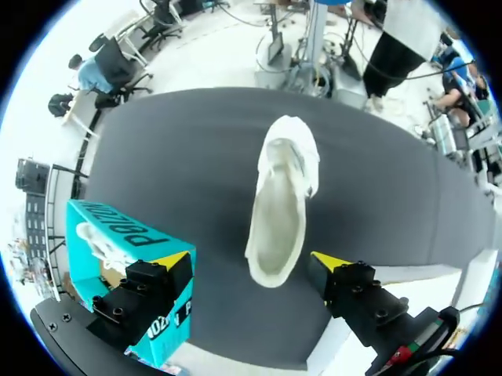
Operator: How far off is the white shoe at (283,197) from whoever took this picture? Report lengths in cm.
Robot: 21.1 centimetres from the camera.
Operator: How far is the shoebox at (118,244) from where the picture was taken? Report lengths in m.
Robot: Approximately 0.185 metres.
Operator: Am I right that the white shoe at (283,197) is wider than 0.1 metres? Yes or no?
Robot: No
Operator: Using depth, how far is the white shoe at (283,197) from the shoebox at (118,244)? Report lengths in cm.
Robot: Close to 26.0 centimetres.
